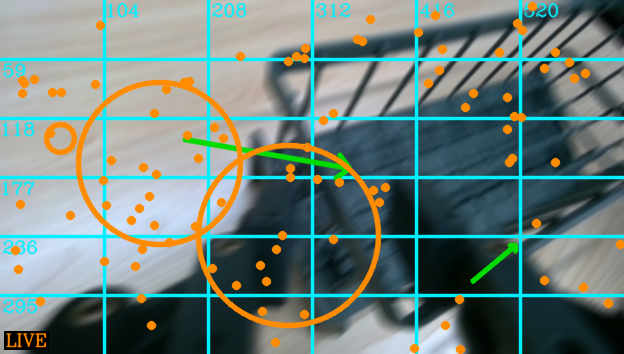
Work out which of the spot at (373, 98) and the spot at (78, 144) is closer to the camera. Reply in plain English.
Closer: the spot at (78, 144)
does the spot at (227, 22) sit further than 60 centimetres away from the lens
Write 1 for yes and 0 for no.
0
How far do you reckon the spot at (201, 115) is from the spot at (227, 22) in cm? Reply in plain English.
It's about 8.8 centimetres.
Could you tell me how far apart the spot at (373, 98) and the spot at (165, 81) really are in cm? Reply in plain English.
Estimated: 14.8 centimetres.
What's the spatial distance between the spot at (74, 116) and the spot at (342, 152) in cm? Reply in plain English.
Around 15.8 centimetres.
